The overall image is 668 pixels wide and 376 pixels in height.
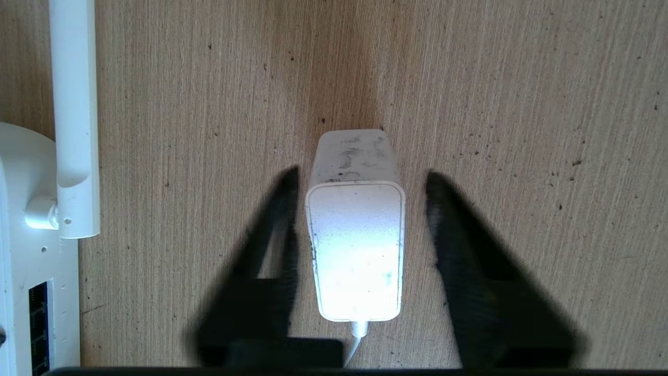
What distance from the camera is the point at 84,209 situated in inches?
5.31

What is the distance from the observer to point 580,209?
148 millimetres

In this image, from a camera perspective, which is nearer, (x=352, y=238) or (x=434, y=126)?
(x=352, y=238)

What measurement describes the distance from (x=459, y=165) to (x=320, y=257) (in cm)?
8.1

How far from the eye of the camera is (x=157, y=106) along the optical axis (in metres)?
0.151

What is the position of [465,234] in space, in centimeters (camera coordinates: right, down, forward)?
(3.7, 1.2, 9.6)

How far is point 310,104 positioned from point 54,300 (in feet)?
0.480

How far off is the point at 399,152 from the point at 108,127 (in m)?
0.132

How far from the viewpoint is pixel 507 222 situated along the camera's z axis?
0.496ft

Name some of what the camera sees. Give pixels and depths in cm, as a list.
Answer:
- adapter (358, 245): 9.8 cm
- router (32, 260): 14.0 cm

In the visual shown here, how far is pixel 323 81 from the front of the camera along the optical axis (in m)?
0.143

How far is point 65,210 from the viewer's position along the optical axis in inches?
5.25

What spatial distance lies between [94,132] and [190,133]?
0.036 m

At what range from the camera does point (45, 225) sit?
0.446ft

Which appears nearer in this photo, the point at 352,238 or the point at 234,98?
the point at 352,238

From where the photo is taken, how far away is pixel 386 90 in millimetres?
143

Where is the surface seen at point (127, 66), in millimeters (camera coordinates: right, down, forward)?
(-91, -56, 148)

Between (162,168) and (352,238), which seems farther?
(162,168)
